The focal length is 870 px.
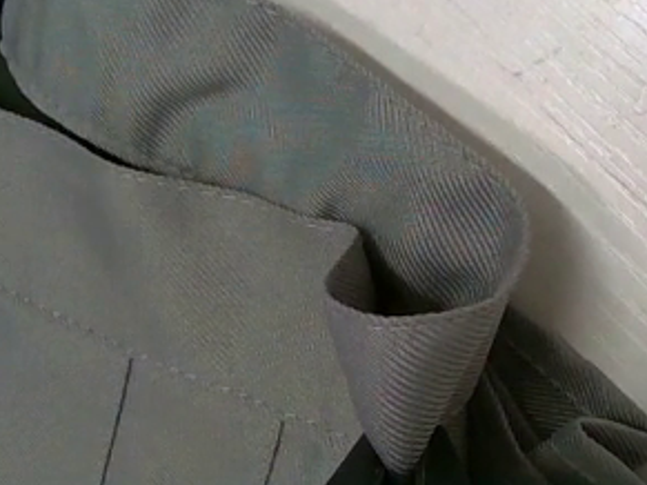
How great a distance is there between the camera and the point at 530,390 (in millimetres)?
146

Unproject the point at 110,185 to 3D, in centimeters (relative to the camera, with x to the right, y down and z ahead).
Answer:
(-4.3, -1.1, 18.8)

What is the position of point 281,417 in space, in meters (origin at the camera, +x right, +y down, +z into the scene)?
(-0.008, 0.035, 0.174)

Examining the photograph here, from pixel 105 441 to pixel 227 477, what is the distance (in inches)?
1.37

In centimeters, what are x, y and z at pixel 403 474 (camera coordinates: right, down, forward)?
(1.1, 3.2, 11.9)

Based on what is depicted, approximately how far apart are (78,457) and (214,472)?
0.133ft

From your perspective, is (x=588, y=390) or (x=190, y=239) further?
(x=190, y=239)

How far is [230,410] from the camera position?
18.1 centimetres

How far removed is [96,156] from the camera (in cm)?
18.9

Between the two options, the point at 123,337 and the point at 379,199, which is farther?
the point at 123,337

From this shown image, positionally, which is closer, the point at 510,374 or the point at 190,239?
the point at 510,374

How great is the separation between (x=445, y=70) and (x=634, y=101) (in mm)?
35

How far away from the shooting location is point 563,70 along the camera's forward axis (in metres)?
0.140

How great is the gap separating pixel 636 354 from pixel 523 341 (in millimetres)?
20

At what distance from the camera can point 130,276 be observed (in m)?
0.189

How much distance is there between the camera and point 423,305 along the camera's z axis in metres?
0.153

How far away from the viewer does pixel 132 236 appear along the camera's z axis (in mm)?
186

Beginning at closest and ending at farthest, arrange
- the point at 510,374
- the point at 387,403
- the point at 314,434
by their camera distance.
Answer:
the point at 387,403 < the point at 510,374 < the point at 314,434

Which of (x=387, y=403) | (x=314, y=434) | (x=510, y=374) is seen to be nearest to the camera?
(x=387, y=403)

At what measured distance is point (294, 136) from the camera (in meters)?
0.164

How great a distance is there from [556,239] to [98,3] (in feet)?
0.329

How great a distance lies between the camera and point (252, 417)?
17.8 cm

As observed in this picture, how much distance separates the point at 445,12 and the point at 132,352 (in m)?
0.098
